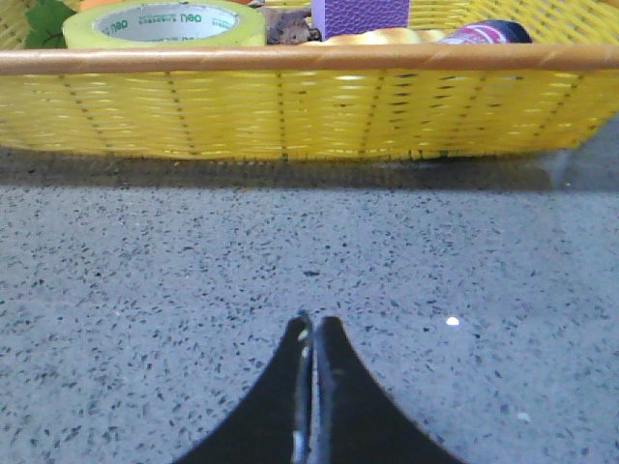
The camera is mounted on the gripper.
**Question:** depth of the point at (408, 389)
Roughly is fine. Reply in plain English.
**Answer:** Depth: 15 centimetres.

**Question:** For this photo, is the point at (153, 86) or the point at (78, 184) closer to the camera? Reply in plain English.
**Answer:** The point at (153, 86), it seems.

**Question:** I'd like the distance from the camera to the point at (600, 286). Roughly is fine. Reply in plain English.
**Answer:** Its depth is about 19 centimetres.

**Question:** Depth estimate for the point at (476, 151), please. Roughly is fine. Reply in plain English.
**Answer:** It's roughly 24 centimetres from the lens.

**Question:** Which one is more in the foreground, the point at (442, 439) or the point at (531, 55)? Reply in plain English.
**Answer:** Pretty sure it's the point at (442, 439).

